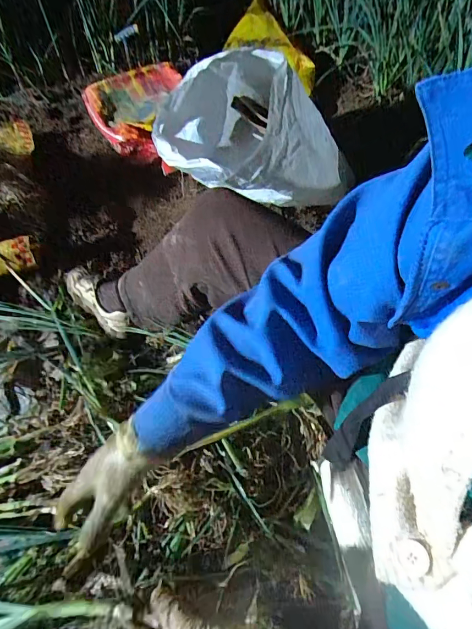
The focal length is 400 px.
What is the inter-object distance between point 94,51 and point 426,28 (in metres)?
1.33

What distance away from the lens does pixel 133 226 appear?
1.22 m

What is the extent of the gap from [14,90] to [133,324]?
4.785 feet

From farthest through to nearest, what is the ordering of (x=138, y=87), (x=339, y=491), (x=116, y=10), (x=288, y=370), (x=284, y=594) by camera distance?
(x=116, y=10) → (x=138, y=87) → (x=284, y=594) → (x=339, y=491) → (x=288, y=370)

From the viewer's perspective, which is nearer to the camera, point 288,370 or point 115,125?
point 288,370

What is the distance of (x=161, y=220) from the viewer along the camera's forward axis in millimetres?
1189

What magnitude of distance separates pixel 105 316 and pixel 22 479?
1.157ft

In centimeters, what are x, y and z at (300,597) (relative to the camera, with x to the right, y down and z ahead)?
(9.3, 41.2, 58.1)

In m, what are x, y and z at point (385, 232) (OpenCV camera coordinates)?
(0.131, -0.072, 0.350)

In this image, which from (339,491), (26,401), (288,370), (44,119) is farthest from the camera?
(44,119)

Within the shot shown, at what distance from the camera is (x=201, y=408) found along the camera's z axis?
411 mm

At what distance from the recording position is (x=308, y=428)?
0.71 m

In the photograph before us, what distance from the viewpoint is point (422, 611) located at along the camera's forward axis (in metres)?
0.29

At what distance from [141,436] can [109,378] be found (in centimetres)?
43.8

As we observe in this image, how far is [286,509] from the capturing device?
0.65 m

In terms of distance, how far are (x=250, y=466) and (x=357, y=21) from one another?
197.7 centimetres

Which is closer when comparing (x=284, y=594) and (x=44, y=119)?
(x=284, y=594)

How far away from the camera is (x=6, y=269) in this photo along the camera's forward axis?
0.99 metres

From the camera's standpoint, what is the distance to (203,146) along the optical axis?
1.21 m

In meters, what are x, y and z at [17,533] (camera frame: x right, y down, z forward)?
(-0.329, 0.329, 0.601)

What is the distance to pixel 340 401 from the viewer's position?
0.45 m

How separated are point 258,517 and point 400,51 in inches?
64.09

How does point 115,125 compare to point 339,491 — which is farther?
point 115,125
